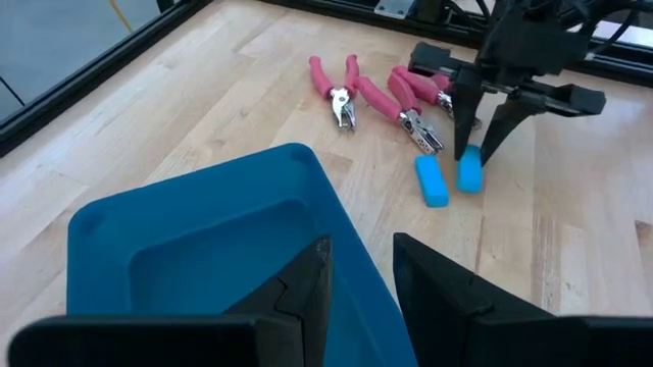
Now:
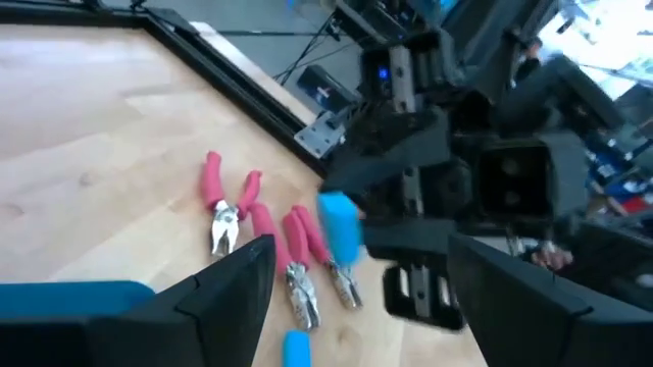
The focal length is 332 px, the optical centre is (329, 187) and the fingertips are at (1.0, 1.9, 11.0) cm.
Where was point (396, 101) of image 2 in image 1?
out of view
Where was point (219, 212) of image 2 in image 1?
[334, 98]
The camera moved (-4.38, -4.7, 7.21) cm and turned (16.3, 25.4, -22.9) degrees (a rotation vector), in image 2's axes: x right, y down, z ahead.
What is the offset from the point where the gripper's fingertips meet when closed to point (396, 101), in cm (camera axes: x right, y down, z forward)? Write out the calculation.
Match in image 1: out of view, so can't triangulate
Depth ≈ 20.0 cm
Right of the camera = (x - centre x) × depth / focal length = (396 - 329) × 20.0 / 332 = 4.0 cm
Down from the camera = (y - centre y) × depth / focal length = (101 - 187) × 20.0 / 332 = -5.2 cm
Offset = (right, down, depth) - fingertips = (4.0, -5.2, 20.0) - (1.0, 1.9, 11.0) = (3.0, -7.1, 9.0) cm
Is that point where the fingertips would close? no
